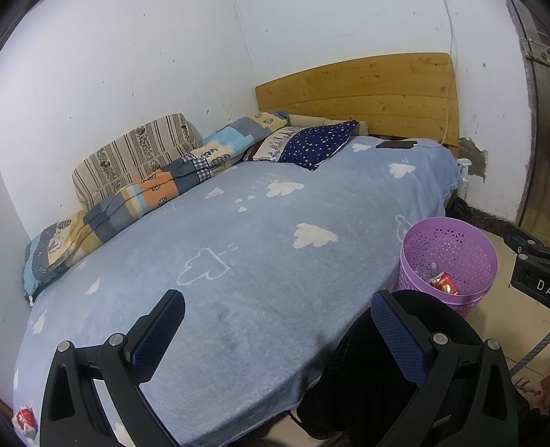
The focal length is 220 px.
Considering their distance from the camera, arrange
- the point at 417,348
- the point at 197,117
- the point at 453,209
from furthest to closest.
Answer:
the point at 197,117 → the point at 453,209 → the point at 417,348

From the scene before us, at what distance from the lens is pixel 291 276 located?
380 millimetres

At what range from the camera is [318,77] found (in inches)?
38.64

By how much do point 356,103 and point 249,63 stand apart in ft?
3.13

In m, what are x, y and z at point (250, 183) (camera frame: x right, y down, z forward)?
(-0.091, -0.151, 0.824)

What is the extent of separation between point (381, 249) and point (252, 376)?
32.1 centimetres

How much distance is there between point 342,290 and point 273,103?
1.38 metres

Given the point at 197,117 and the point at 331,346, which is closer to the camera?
the point at 331,346

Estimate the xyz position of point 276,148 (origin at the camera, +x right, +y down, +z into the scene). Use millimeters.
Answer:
(8, -356, 1007)

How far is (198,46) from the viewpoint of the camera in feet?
3.48

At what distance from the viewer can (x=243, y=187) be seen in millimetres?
814

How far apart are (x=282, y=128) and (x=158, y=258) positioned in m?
0.92

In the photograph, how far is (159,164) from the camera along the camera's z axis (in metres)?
1.06

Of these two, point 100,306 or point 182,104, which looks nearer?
point 100,306

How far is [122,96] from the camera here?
909 mm

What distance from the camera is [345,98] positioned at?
93.3 cm

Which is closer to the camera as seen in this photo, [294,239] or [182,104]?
[294,239]

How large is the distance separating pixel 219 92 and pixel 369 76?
3.249 ft

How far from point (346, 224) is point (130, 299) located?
1.757 feet

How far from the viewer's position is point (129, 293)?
17.44 inches

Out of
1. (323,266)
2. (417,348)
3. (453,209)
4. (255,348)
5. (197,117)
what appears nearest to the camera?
(417,348)

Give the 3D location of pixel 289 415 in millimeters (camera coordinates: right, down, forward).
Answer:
(26, 353, 289)

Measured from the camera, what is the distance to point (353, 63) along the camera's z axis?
2.588ft
